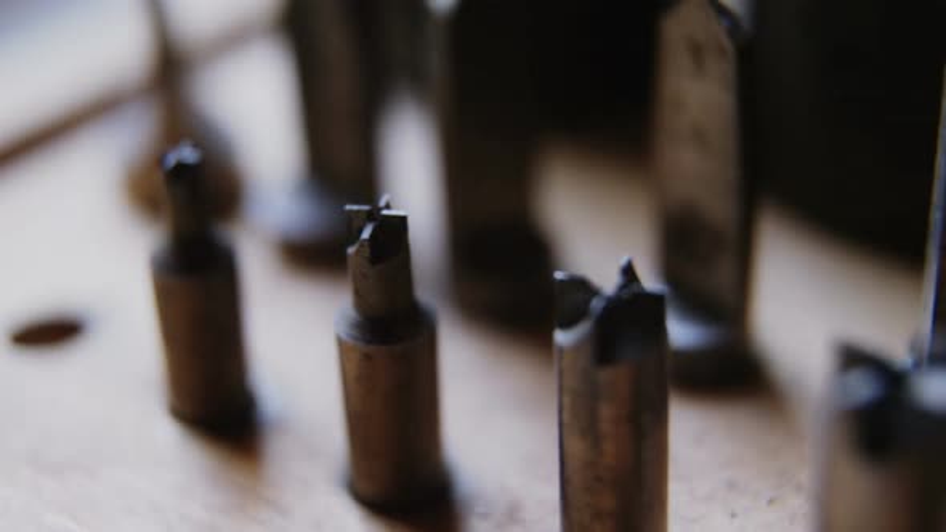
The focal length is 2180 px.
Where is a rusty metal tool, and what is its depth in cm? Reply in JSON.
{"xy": [387, 369], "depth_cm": 30.0}
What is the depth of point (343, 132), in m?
0.384
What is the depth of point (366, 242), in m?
0.292
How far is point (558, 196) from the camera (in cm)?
39.9
